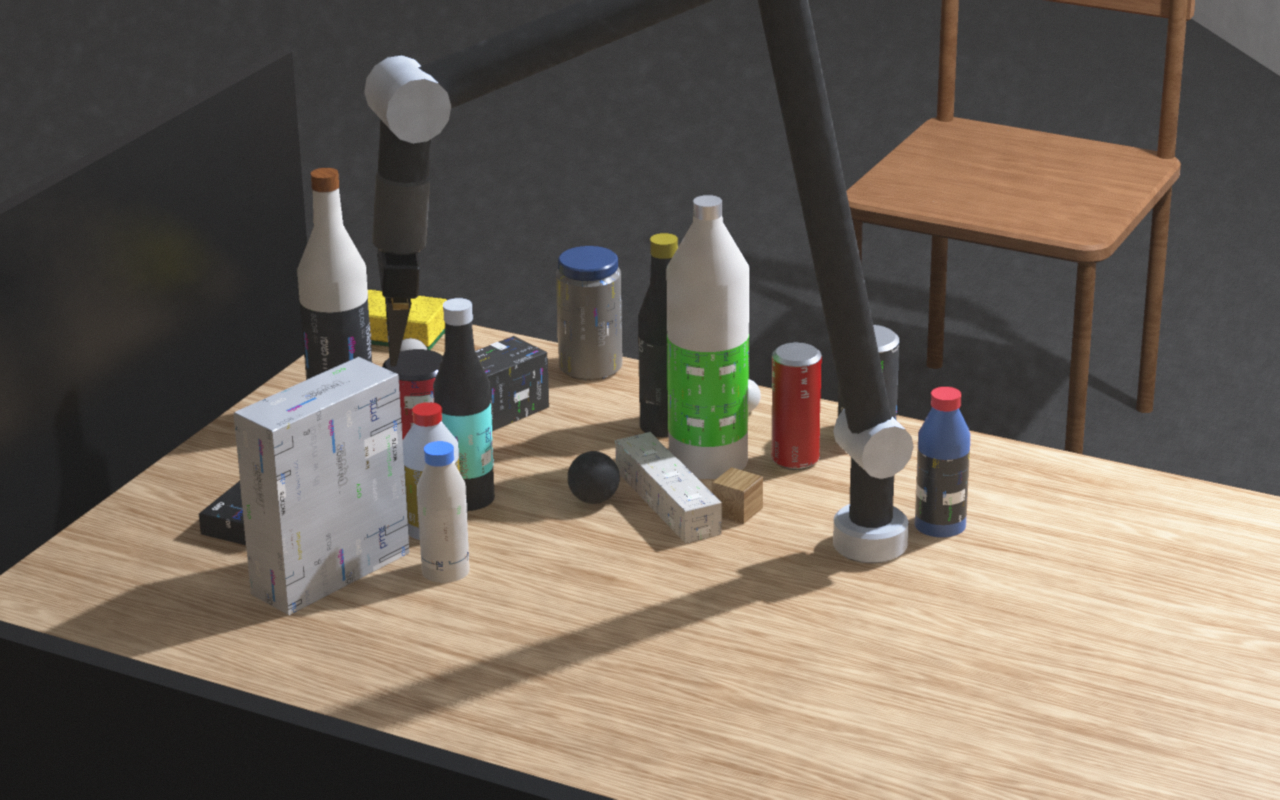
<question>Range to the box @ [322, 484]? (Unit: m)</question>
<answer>2.60</answer>
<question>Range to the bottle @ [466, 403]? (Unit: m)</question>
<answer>2.75</answer>
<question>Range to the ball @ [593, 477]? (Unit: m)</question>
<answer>2.78</answer>
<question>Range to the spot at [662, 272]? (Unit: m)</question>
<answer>2.87</answer>
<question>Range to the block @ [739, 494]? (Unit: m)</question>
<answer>2.76</answer>
